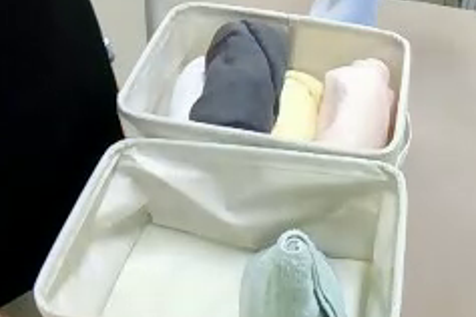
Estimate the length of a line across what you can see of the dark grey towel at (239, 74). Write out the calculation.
True size ≈ 8.0 cm
Edge pixels: (208, 68), (281, 83)
Size in pixels = sqrt((281 - 208)^2 + (83 - 68)^2) = 75 px
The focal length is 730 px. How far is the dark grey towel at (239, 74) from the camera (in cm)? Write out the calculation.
Depth = focal length * true size / size in pixels = 730 * 8.0 / 75 = 77.9 cm
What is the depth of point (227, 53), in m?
0.774
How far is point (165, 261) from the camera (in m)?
0.719
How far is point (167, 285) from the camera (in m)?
0.697
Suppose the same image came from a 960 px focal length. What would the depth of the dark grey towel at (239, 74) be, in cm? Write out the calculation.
Depth = focal length * true size / size in pixels = 960 * 8.0 / 75 = 102.4 cm
